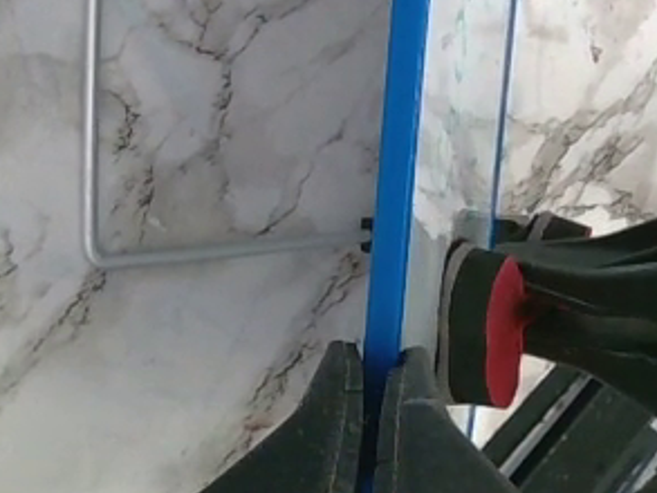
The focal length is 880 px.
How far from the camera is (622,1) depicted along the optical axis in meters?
0.39

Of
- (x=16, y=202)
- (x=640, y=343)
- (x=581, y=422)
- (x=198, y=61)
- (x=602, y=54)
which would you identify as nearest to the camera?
(x=640, y=343)

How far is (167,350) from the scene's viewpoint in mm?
297

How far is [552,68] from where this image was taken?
0.38 meters

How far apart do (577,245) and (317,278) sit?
0.403ft

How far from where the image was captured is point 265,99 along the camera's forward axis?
0.30 meters

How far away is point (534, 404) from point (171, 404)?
0.18 metres

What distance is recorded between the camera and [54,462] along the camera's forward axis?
282 mm

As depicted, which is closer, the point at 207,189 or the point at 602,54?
the point at 207,189

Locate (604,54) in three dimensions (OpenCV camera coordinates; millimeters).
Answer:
(126, -88, 392)

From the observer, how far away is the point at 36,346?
0.900 ft

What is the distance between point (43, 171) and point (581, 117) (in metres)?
0.23

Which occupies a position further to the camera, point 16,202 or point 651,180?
point 651,180

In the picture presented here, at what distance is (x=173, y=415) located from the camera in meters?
0.30

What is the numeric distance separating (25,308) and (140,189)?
0.05m

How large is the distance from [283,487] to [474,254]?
0.12 metres

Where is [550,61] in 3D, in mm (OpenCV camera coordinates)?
(96, -80, 374)

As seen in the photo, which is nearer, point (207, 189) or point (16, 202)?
point (16, 202)

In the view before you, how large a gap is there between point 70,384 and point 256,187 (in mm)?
88

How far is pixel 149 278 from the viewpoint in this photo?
290 mm

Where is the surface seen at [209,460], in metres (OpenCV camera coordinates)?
(-0.041, 0.075, 0.311)

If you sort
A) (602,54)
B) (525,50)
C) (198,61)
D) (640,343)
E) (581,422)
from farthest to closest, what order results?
1. (581,422)
2. (602,54)
3. (525,50)
4. (198,61)
5. (640,343)

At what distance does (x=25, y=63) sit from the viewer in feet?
0.86
